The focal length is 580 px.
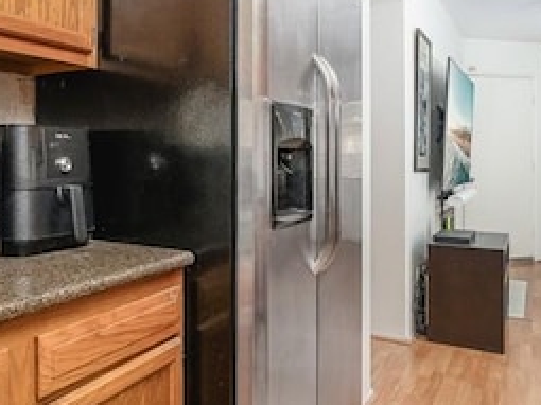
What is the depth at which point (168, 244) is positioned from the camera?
1.60 meters

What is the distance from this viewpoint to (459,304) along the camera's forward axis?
385cm

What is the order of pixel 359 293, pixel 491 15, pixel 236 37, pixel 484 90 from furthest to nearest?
pixel 484 90
pixel 491 15
pixel 359 293
pixel 236 37

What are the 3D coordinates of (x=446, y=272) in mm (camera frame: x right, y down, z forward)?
(1056, 418, 3873)

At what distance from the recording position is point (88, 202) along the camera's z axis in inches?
61.2

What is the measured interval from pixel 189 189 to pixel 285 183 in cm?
29

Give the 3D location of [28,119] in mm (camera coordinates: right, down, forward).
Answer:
(-813, -278, 1807)

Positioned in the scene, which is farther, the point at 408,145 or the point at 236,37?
the point at 408,145

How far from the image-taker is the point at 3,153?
1.37 m

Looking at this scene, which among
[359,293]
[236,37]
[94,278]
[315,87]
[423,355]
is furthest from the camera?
[423,355]

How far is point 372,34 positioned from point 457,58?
2.41 metres

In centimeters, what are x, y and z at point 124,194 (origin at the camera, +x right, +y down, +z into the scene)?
(-44, -3, 167)

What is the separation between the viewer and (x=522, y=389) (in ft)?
10.6

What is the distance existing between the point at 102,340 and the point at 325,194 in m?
0.86

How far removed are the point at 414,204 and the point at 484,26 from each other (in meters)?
2.68

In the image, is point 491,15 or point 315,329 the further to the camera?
point 491,15

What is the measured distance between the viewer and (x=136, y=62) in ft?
5.33

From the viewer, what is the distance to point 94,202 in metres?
1.72

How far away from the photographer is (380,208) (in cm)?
387

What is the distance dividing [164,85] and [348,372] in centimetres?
130

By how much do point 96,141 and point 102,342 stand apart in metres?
0.69

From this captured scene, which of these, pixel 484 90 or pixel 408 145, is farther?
pixel 484 90

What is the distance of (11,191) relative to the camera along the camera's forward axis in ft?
4.51
